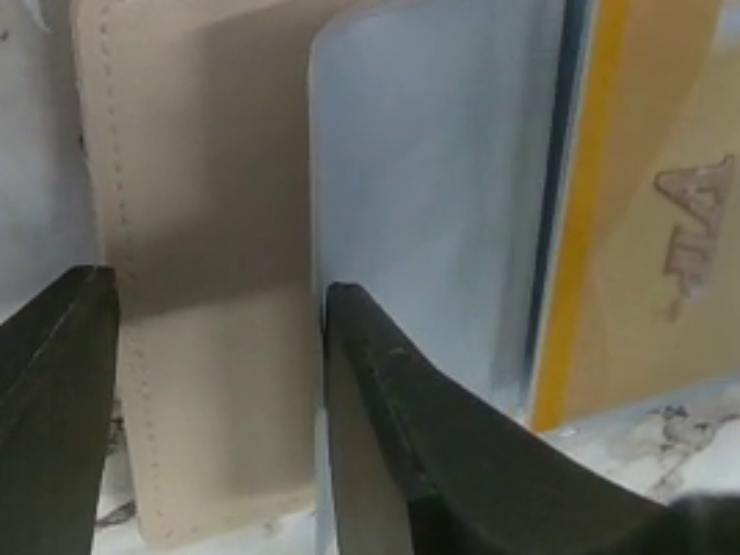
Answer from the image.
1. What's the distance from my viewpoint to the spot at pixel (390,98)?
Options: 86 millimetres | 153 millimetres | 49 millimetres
153 millimetres
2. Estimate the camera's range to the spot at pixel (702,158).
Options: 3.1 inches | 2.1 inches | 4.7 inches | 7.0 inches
7.0 inches
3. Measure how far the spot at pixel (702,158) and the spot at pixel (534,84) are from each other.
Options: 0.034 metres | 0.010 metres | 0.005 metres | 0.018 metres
0.034 metres
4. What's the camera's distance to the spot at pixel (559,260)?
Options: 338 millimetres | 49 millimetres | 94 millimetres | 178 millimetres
178 millimetres
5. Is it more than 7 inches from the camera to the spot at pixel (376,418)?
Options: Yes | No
No
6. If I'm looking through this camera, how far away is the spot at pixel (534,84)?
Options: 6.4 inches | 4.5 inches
6.4 inches
